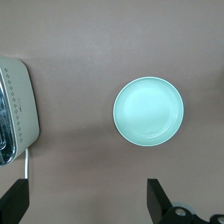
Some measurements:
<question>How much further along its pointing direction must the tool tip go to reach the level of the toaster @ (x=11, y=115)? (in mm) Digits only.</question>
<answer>260</answer>
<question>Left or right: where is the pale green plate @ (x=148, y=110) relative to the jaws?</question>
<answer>right</answer>
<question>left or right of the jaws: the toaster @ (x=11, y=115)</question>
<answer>left</answer>
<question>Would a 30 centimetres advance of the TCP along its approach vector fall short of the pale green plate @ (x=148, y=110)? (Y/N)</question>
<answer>Y</answer>
